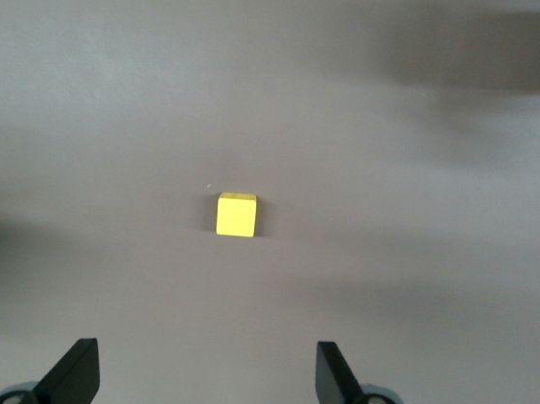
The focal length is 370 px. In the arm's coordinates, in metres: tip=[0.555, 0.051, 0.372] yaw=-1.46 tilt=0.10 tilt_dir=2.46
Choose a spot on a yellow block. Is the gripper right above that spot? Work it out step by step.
Yellow block: pixel (236, 218)
Spot straight below the gripper: (242, 215)
Gap right in the image ≈ -0.009 m
Gap up in the image ≈ -0.004 m
Image right, in the arm's axes = (cos(yaw), sin(yaw)) = (cos(-1.46), sin(-1.46)) = (0.111, -0.994)
Image up, in the arm's axes = (-sin(yaw), cos(yaw)) = (0.994, 0.111)
Move = gap right × image right + gap up × image up = -0.009 × (0.111, -0.994) + (-0.004) × (0.994, 0.111) = (-0.005, 0.009) m
Goal = tip + move = (0.555, 0.051) + (-0.005, 0.009) = (0.550, 0.060) m
Distance to move = √((-0.005)² + 0.009²) = 0.010 m
Lined up (within 0.02 m)? 0.010 < 0.02, so yes
